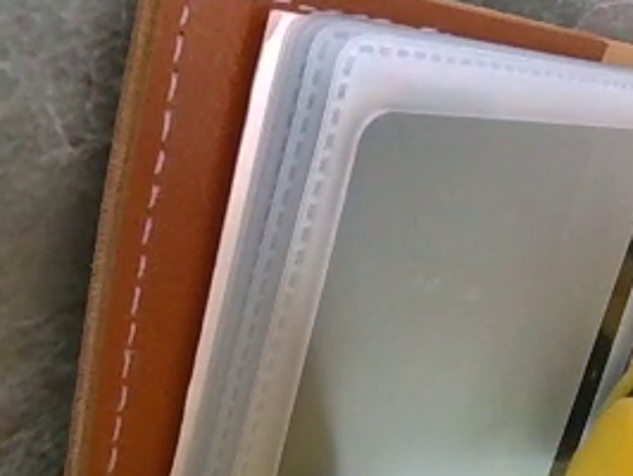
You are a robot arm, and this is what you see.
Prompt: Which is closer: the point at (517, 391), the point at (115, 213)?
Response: point at (115, 213)

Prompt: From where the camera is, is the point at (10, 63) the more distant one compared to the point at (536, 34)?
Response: no

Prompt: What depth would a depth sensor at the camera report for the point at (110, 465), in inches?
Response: 3

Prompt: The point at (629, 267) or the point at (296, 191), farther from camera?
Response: point at (629, 267)

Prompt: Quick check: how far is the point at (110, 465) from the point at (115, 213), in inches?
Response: 1

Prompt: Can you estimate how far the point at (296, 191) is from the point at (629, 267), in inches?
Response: 2

